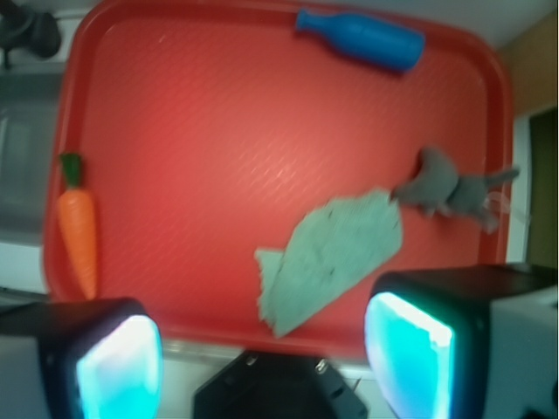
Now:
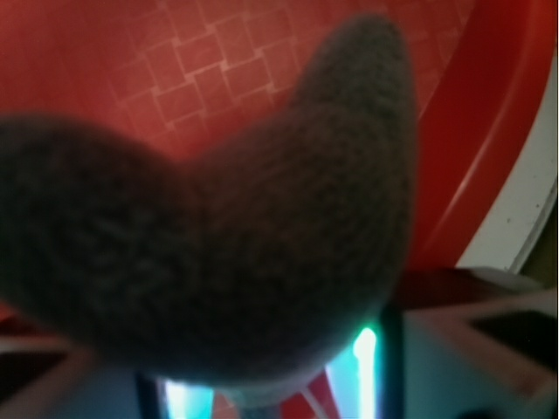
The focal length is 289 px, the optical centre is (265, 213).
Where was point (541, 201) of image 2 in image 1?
[524, 183]
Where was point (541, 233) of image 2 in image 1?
[529, 192]
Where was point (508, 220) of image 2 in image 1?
[517, 192]
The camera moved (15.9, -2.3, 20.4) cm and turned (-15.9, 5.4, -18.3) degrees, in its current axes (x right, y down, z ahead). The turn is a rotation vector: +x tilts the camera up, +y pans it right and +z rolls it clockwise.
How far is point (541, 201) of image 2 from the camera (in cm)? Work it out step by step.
In image 1: (524, 183)
Lens distortion: too large to triangulate
Estimated depth ≈ 8.0 cm
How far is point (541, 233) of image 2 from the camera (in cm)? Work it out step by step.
In image 1: (529, 192)
Lens distortion: too large to triangulate
Estimated depth ≈ 8.3 cm
